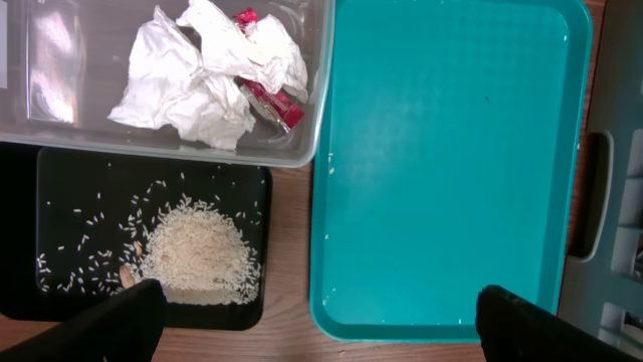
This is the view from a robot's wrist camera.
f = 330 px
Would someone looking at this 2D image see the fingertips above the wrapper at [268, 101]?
no
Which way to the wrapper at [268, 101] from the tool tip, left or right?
left
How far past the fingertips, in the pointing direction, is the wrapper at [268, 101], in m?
0.258
